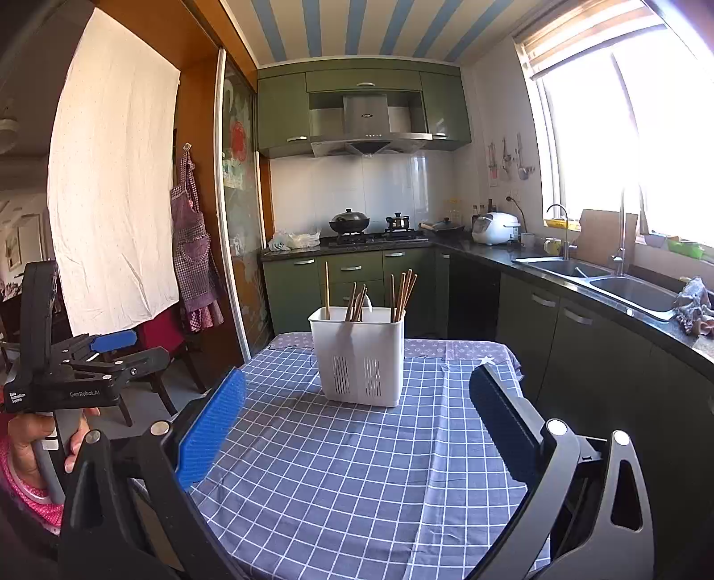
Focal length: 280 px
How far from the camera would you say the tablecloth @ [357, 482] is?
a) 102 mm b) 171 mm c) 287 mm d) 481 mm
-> c)
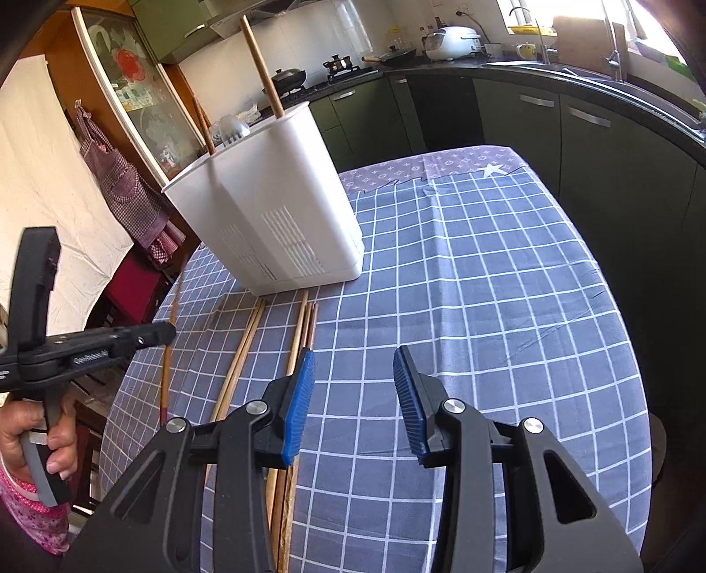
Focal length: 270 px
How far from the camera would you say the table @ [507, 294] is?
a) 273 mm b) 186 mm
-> b)
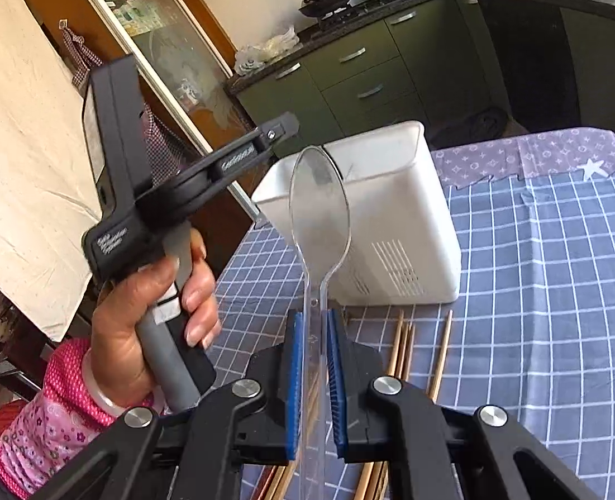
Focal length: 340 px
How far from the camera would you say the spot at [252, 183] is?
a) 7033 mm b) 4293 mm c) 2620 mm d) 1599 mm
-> d)
